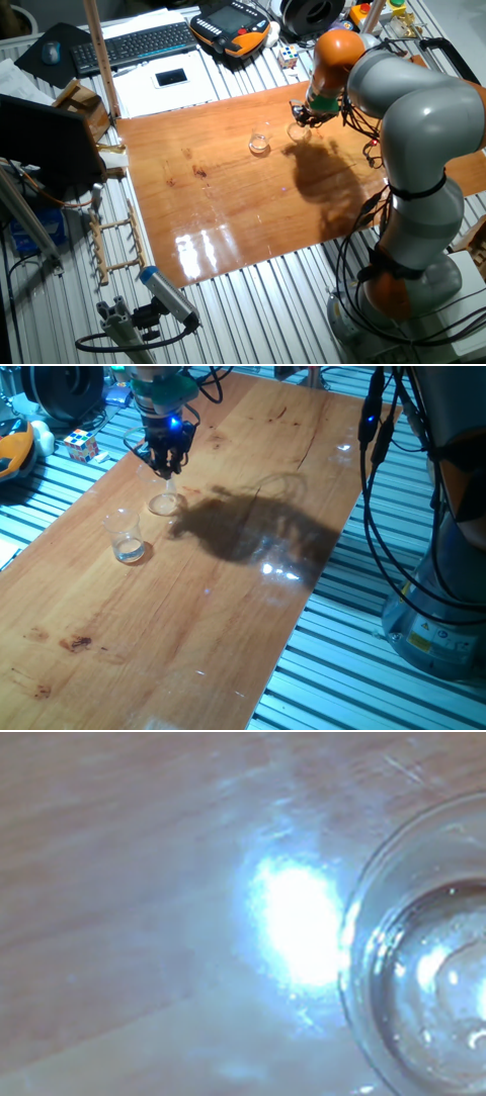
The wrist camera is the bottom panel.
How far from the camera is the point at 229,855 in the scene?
13.66 inches

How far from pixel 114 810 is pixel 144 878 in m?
0.024

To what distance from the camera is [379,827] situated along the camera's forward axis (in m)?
0.341

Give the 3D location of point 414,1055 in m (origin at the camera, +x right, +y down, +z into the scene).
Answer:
(0.053, 0.044, 0.328)

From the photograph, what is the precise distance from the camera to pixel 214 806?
0.349 meters

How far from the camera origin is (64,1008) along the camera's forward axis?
1.142 ft

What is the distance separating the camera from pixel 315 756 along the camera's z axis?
347 mm

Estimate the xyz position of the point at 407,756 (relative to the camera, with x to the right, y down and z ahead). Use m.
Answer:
(0.053, -0.051, 0.343)

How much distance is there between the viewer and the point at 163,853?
350mm

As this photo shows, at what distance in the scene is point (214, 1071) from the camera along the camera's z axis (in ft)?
1.116

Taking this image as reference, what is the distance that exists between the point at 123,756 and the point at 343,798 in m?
0.073

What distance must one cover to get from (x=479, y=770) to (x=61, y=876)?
13.9 cm

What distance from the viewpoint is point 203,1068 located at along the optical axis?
13.41 inches

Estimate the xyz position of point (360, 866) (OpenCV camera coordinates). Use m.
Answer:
(0.038, -0.015, 0.341)

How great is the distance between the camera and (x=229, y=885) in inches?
13.62
